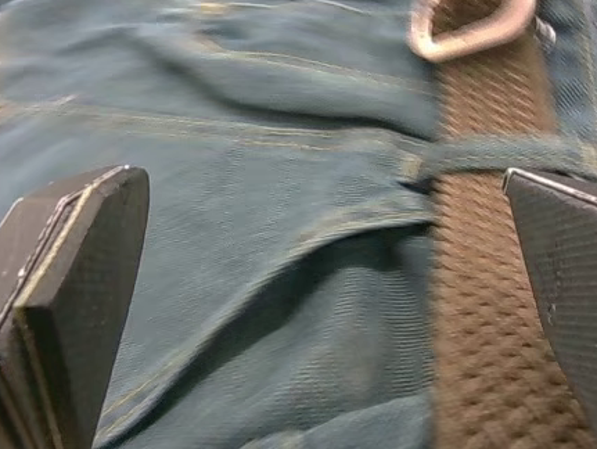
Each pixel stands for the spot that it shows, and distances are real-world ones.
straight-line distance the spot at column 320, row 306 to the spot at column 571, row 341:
7.8 cm
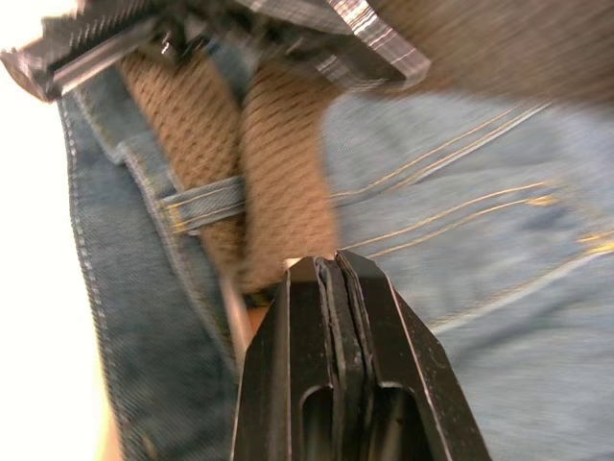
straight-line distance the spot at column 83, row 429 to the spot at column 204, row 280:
6.5 cm
